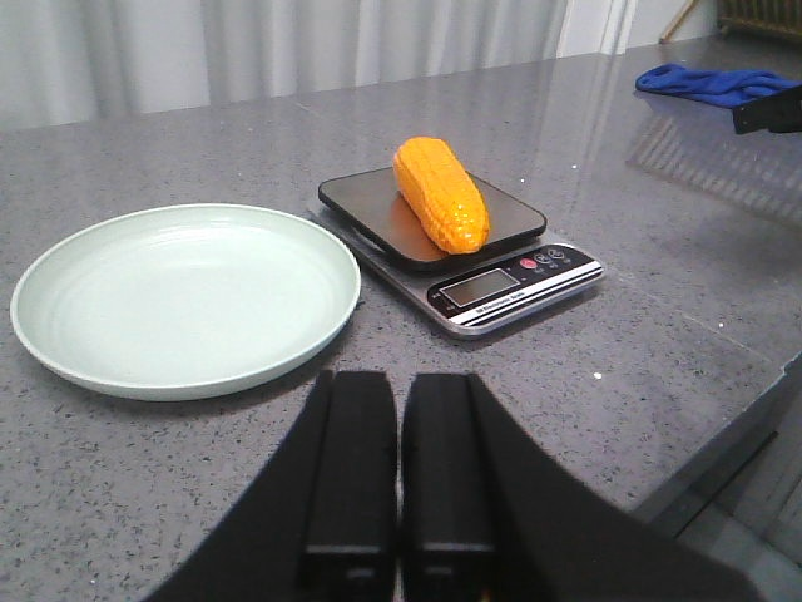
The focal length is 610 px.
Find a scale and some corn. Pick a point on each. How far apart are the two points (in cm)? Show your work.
Scale: pixel (501, 286), depth ≈ 41.1 cm
Corn: pixel (439, 193), depth ≈ 41.6 cm
Difference in the image plane ≈ 7.5 cm
Depth difference = 41.6 - 41.1 = 0.5 cm
Distance = √(difference in the image plane² + depth difference²) = √(7.5² + 0.5²) = 7.5 cm
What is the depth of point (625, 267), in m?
0.48
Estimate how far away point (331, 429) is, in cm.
9.5
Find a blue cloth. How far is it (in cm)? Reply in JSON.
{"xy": [714, 84], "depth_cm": 94.8}
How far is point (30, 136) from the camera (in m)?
0.62
